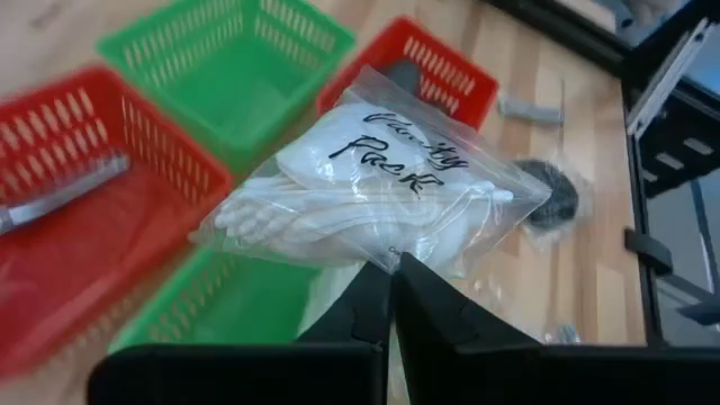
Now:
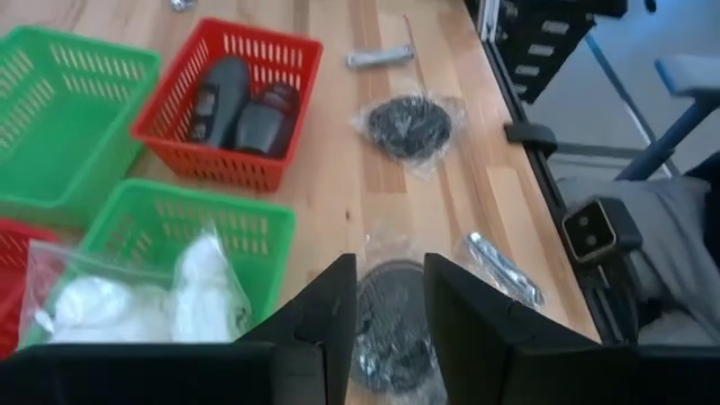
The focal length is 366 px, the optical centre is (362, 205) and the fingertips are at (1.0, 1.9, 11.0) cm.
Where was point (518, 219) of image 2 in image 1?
[613, 329]
